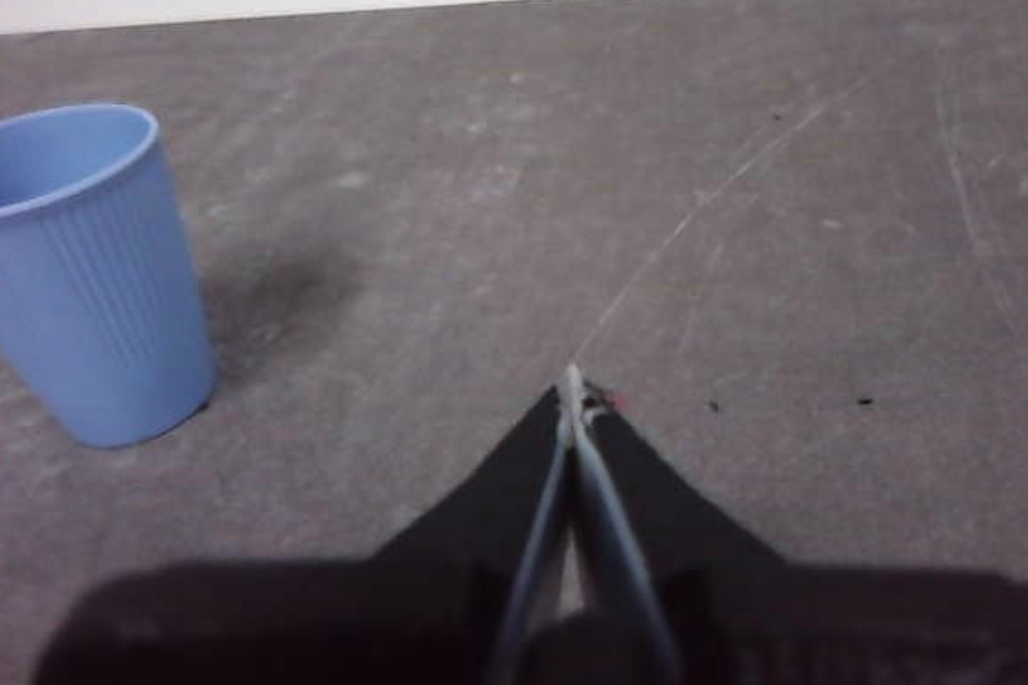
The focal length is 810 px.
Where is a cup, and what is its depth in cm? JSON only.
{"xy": [83, 273], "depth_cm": 25.4}
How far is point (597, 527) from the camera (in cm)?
10.1
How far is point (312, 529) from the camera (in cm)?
26.4
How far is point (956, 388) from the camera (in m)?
0.29
